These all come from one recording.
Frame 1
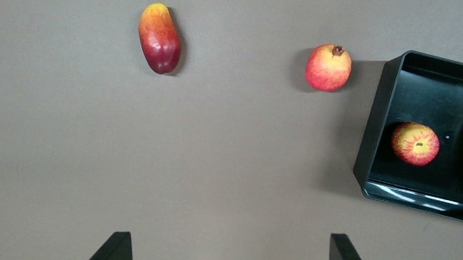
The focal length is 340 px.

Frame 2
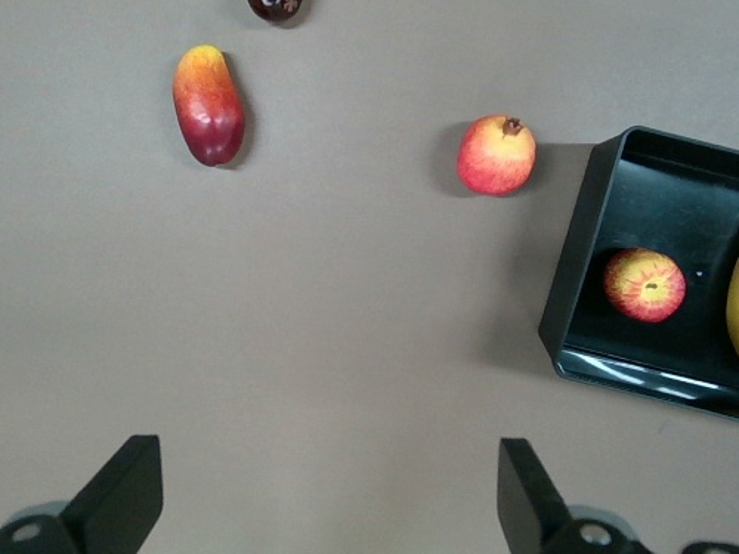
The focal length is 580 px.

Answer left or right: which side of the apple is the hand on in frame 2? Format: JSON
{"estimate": "left"}
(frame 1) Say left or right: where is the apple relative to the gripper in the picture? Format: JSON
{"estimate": "right"}
